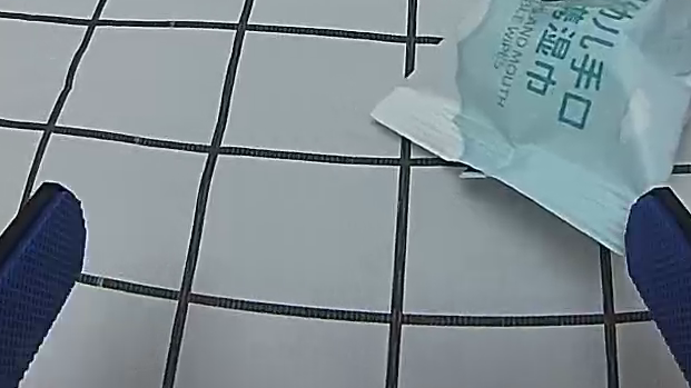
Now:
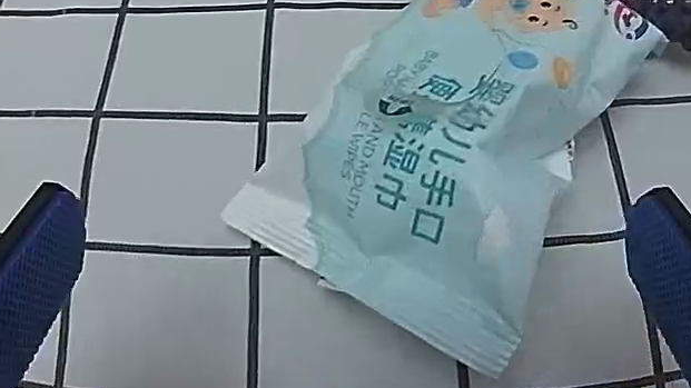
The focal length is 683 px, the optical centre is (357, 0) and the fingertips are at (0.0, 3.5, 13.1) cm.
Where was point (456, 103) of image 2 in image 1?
out of view
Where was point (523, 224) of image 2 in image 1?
[662, 115]
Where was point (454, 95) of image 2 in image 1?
out of view
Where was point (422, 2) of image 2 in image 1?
out of view
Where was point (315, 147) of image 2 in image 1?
[470, 42]
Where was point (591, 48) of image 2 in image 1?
out of view
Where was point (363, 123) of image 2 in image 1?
[518, 17]
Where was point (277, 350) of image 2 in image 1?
[419, 256]
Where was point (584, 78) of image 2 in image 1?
out of view
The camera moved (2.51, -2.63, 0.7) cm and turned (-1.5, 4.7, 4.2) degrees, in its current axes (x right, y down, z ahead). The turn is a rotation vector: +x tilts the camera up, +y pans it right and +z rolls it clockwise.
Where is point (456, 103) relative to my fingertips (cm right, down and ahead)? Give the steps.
Match in image 1: out of view, so can't triangulate
Estimated depth ≈ 13.3 cm
Right of the camera = (x - centre x) · depth / focal length = (456 - 357) · 13.3 / 683 = 1.9 cm
Down from the camera = (y - centre y) · depth / focal length = (103 - 0) · 13.3 / 683 = 2.0 cm
From the fingertips = (right, down, depth) - fingertips = (1.9, 2.0, 13.3) - (0.0, 3.5, 13.1) = (1.9, -1.5, 0.2) cm
Between the fingers? maybe
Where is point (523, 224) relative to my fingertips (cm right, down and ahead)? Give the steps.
Match in image 1: (662, 115)
Lens distortion: large, but it mostly cancels out here
Without the rotation = (662, 115) rotated by (1.5, -4.7, -4.2) degrees = (603, 73)
Shift in y = 73 - 224 = -151 px
Pixels from centre = 73 - 0 = 73 px
Depth = (focal length · move down - pixels from centre · move ahead) / shift = (683 · (-2.63) - 73 · 0.7) / (-151) = (-1796.29 - 51.1) / (-151) = -1847.39 / (-151) = 12.2 cm
Right of the camera ≈ 3.2 cm
Down from the camera ≈ 4.3 cm
From the fingertips = (right, down, depth) - fingertips = (3.2, 4.3, 12.2) - (0.0, 3.5, 13.1) = (3.2, 0.8, -0.9) cm
Between the fingers? maybe
